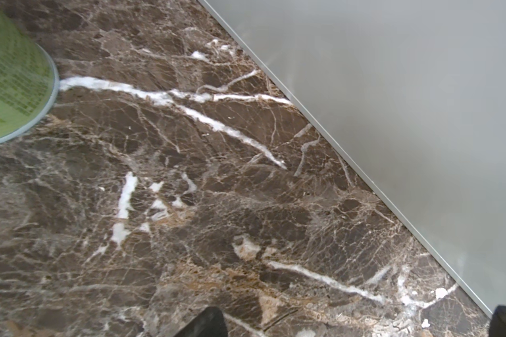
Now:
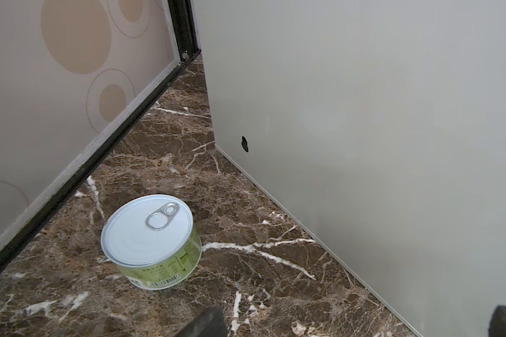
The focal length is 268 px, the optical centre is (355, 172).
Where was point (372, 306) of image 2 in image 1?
[382, 222]
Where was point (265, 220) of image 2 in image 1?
[197, 51]
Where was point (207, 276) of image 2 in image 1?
[68, 139]
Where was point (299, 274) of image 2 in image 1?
[256, 157]
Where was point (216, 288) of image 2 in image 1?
[85, 161]
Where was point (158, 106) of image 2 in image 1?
out of view
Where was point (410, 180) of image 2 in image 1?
out of view
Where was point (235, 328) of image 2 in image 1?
[120, 238]
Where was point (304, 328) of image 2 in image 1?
[257, 248]
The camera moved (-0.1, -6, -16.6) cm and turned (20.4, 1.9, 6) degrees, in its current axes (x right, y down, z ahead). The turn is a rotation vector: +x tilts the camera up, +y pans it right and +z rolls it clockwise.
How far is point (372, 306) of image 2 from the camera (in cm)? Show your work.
In image 1: (382, 222)
Lens distortion: small, but non-square pixels can throw off triangulation
Depth ≈ 33.9 cm
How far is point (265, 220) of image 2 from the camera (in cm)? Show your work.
In image 1: (197, 51)
Lens distortion: small, but non-square pixels can throw off triangulation
Depth ≈ 37.1 cm
